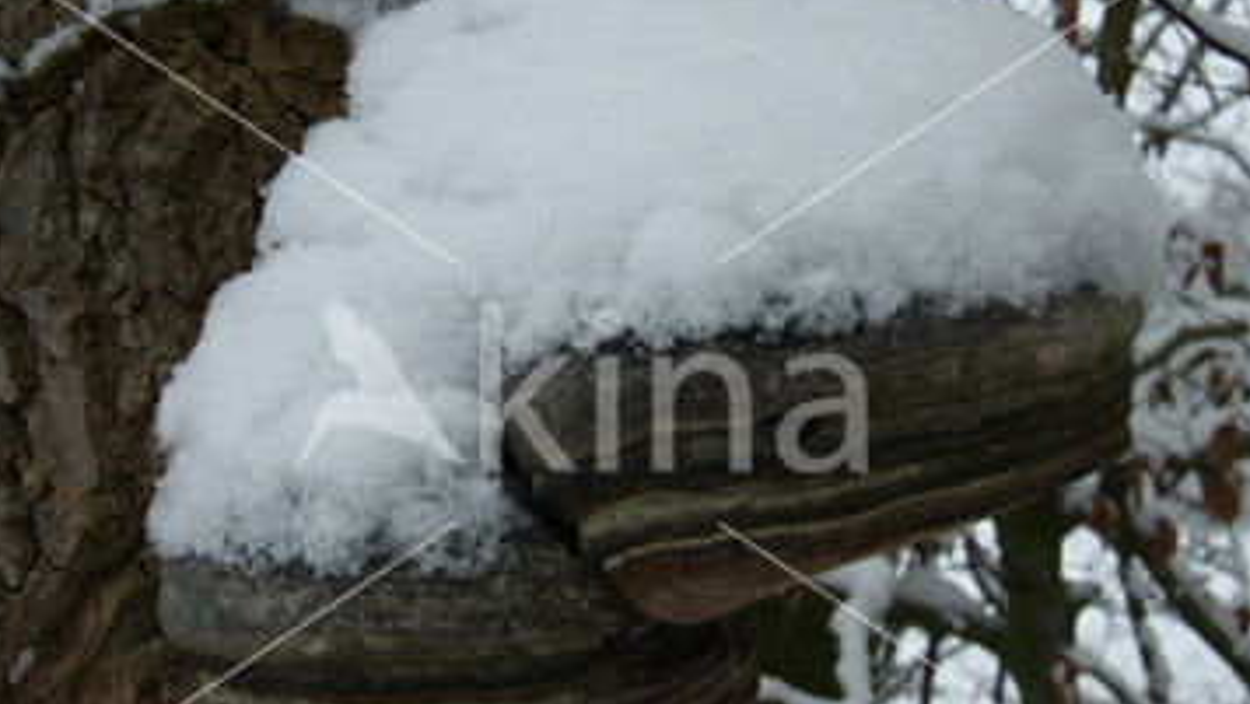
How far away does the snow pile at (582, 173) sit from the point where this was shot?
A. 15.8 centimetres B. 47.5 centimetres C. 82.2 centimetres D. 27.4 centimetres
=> B
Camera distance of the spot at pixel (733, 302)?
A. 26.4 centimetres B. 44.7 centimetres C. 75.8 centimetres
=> B
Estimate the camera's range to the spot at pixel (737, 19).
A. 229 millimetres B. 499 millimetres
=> B
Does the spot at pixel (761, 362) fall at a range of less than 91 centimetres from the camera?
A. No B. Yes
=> B
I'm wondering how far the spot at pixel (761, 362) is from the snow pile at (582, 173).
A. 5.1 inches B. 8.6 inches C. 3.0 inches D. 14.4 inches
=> C
